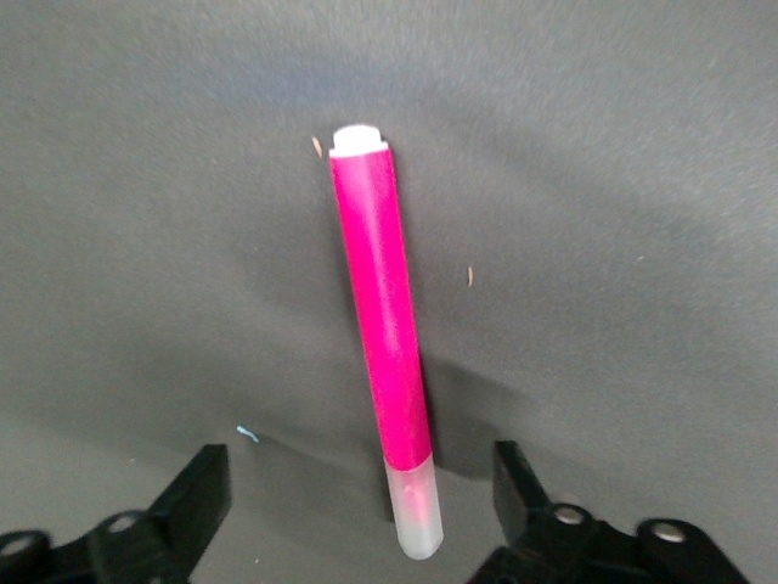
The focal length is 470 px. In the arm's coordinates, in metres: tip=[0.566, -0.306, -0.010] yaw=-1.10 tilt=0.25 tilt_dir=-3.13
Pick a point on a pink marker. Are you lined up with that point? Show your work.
Pink marker: pixel (385, 329)
Where the gripper would land: (363, 474)
Gap right in the picture ~ 0.011 m
Gap up in the picture ~ 0.062 m
Picture right, in the arm's axes = (cos(yaw), sin(yaw)) = (cos(-1.10), sin(-1.10)) = (0.454, -0.891)
Picture up, in the arm's axes = (-sin(yaw), cos(yaw)) = (0.891, 0.454)
Move = gap right * picture right + gap up * picture up = 0.011 * (0.454, -0.891) + 0.062 * (0.891, 0.454) = (0.060, 0.018) m
New position = tip + move = (0.566, -0.306) + (0.060, 0.018) = (0.626, -0.288) m
Distance to move = sqrt(0.060**2 + 0.018**2) = 0.063 m
Lined up (within 0.02 m)? 0.063 >= 0.02, so no
